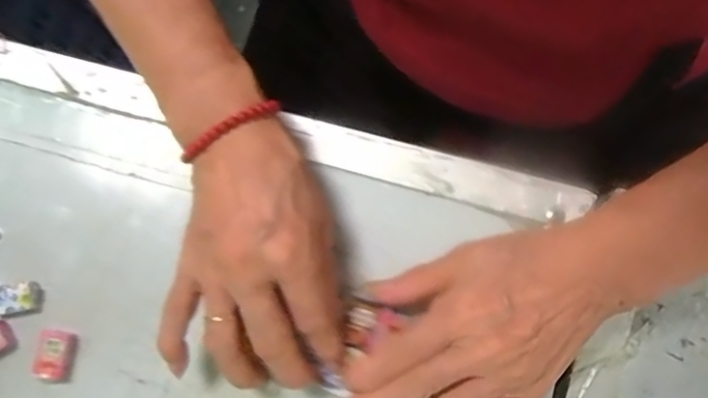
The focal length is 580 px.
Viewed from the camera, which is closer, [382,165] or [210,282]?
[210,282]

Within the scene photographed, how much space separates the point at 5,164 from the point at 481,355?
29.2cm

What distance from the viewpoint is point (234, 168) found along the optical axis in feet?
0.942

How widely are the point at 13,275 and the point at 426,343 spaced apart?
9.41 inches

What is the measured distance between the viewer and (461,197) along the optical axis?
333 millimetres

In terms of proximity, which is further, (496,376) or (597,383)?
(597,383)

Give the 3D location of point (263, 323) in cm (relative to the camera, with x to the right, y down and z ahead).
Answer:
(-4.4, 6.0, 27.8)

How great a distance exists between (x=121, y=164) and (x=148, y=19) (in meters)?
0.095

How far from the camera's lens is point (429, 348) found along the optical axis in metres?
0.287

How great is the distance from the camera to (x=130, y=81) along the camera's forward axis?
13.60 inches

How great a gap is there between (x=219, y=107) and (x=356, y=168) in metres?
0.089

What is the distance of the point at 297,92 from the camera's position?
0.454 metres

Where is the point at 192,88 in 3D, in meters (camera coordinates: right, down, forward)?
(-0.080, -0.055, 0.291)

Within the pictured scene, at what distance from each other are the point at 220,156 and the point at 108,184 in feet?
0.303

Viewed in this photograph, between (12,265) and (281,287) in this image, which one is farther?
(12,265)

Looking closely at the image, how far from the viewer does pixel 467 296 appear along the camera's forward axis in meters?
0.282

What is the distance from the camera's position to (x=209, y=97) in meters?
0.290

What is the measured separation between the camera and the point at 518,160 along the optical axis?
18.40 inches

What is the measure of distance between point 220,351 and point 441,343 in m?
0.108

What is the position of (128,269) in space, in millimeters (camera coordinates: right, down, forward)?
(-130, 41, 334)

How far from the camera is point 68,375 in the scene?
0.324 meters

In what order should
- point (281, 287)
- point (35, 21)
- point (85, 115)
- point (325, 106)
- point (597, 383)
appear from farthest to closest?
point (35, 21) > point (325, 106) > point (85, 115) > point (597, 383) > point (281, 287)

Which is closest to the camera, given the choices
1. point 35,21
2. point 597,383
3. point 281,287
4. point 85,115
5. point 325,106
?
point 281,287
